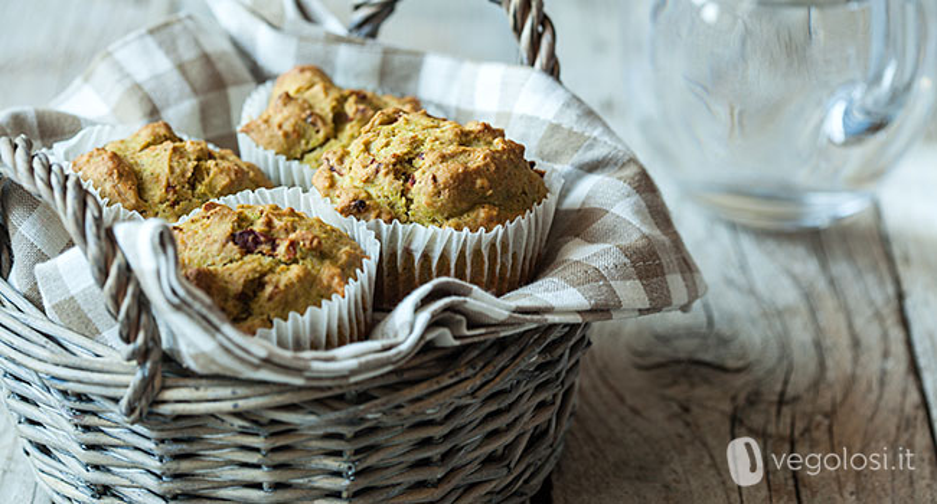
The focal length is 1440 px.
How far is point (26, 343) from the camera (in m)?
0.403
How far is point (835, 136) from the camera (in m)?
0.591
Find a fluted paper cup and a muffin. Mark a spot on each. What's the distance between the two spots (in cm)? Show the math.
Fluted paper cup: at (463, 251), depth ≈ 44.9 cm
Muffin: at (440, 202), depth ≈ 44.6 cm
Offset in the image plane ≈ 1.7 cm
Depth offset = 44.9 - 44.6 = 0.3 cm
Total distance = sqrt(offset in the image plane^2 + depth offset^2) = sqrt(1.7^2 + 0.3^2) = 1.7 cm
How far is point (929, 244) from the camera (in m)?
0.642
